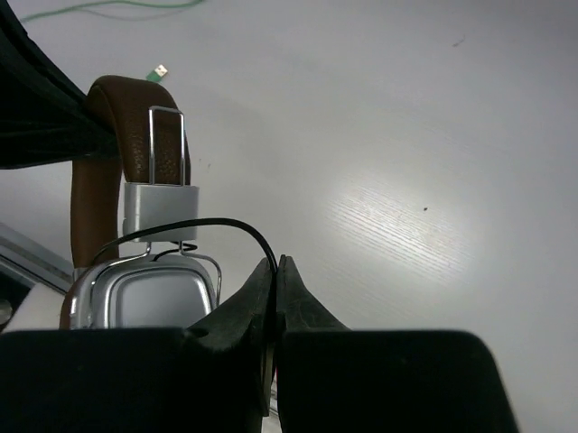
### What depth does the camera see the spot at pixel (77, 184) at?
0.249 meters

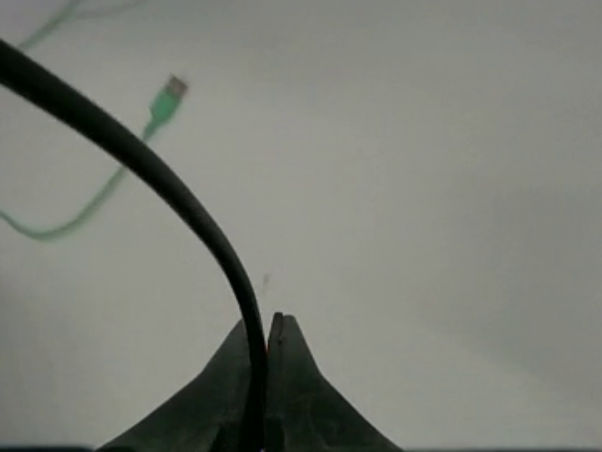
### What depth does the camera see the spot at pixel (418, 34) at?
0.343 meters

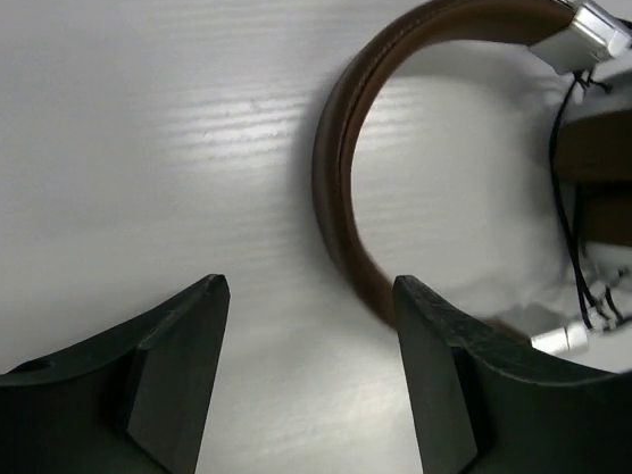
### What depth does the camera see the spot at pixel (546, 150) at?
0.213 meters

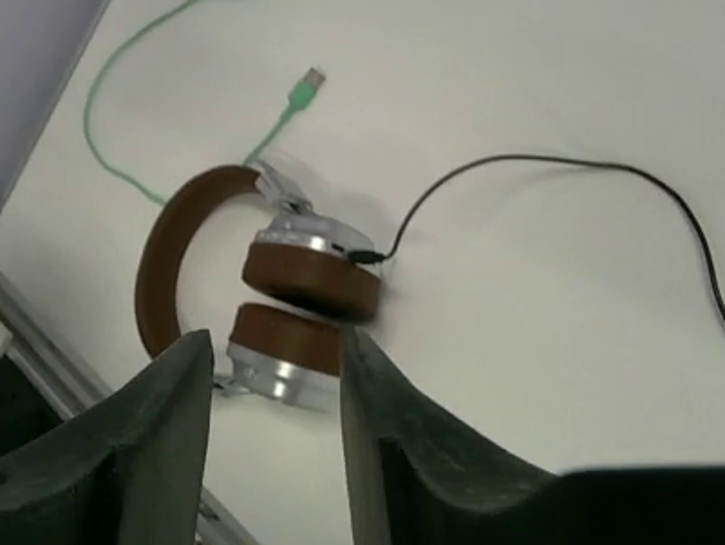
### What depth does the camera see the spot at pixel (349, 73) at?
0.486 meters

